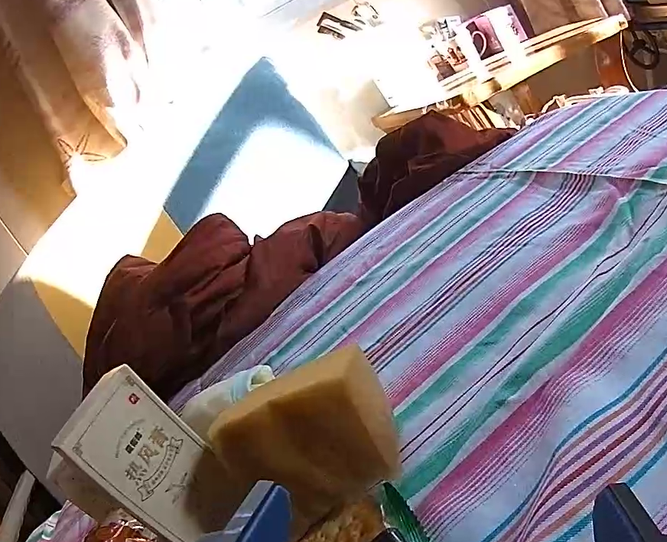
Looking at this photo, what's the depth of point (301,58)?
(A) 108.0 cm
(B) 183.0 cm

(A)

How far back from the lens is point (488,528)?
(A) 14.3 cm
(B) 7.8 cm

(A)

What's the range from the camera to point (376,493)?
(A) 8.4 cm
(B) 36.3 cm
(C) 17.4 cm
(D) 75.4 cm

(C)

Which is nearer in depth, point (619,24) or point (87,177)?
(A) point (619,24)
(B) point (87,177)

(A)

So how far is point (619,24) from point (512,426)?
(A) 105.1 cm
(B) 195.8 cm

(A)

